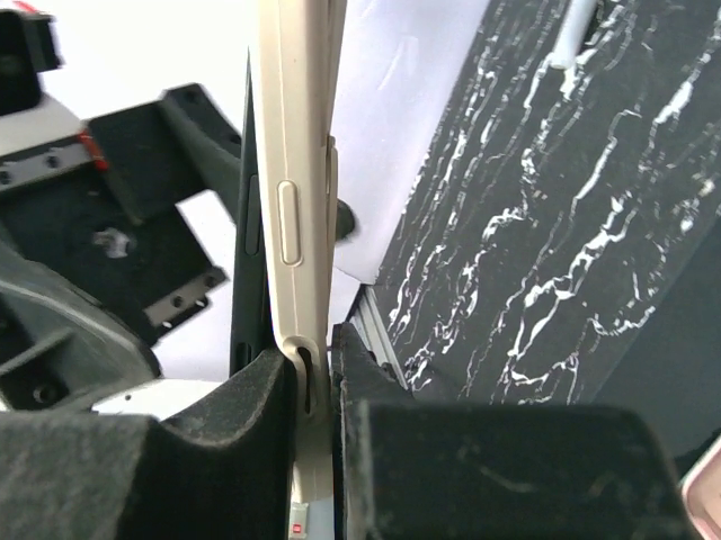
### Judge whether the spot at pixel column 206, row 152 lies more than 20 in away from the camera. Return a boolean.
False

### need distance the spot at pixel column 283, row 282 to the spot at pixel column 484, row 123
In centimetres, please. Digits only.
50.0

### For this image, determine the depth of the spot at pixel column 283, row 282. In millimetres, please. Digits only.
104

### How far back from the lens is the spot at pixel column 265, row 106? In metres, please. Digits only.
0.088

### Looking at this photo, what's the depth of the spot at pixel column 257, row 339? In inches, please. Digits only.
4.9

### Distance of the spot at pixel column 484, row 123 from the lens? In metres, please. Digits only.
0.550

